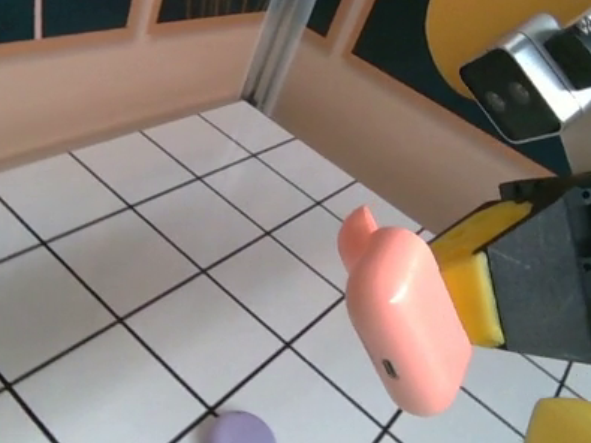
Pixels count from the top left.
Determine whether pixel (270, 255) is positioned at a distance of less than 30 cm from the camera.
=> nope
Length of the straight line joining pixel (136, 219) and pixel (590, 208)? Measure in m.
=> 0.412 m
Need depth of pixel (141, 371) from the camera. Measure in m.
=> 0.427 m
